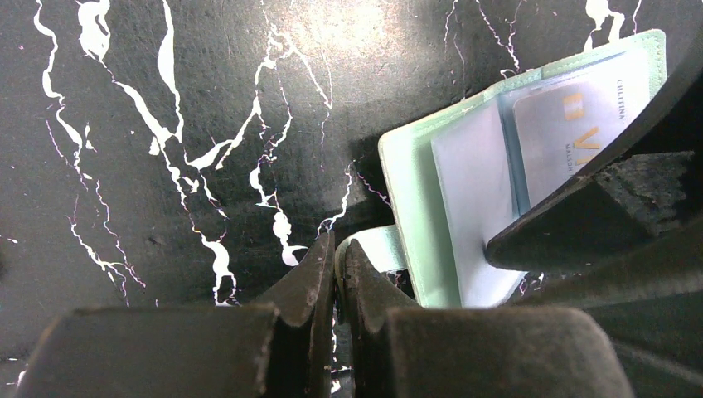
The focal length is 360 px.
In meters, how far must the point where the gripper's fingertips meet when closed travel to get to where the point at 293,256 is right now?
0.038

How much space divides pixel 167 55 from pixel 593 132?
19.3 centimetres

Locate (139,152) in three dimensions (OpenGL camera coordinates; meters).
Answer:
(-0.090, 0.022, -0.156)

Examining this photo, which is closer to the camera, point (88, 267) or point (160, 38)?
point (160, 38)

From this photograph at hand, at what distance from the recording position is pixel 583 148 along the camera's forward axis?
0.168m

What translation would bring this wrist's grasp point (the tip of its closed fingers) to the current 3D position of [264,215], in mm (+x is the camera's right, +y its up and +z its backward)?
(-36, 11, -22)

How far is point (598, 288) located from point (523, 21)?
0.128 metres

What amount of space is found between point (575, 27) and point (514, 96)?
45mm

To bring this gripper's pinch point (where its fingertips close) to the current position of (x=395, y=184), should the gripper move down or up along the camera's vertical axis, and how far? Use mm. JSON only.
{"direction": "up", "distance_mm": 25}

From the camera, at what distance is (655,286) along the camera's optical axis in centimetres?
7.9

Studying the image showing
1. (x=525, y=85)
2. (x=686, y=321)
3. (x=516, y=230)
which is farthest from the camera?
(x=525, y=85)

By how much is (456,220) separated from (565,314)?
0.392 feet

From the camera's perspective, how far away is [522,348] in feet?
0.103

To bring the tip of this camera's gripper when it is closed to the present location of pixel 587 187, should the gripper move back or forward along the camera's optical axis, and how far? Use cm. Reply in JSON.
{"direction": "back", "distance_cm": 2.5}

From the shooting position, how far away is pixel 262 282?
18.0 centimetres

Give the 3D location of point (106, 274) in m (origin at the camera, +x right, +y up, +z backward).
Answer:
(-0.113, -0.034, -0.169)

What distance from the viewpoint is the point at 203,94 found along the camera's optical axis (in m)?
0.153

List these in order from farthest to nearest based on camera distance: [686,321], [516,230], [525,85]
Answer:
[525,85], [516,230], [686,321]

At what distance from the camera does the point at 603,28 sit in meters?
0.168

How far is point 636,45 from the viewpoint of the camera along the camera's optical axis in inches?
6.48

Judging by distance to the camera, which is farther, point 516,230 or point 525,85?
point 525,85

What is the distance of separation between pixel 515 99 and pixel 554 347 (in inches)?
6.22

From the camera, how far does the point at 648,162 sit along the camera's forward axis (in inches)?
4.42

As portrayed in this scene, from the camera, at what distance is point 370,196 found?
6.91 inches

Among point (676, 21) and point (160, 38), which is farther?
point (676, 21)

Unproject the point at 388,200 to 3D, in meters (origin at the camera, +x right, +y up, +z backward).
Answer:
(0.021, 0.001, -0.177)

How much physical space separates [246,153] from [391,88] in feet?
0.237
